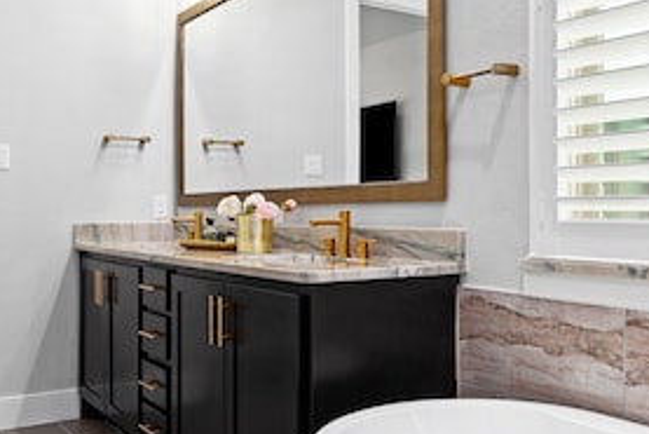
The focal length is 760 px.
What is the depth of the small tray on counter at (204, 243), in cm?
298.6
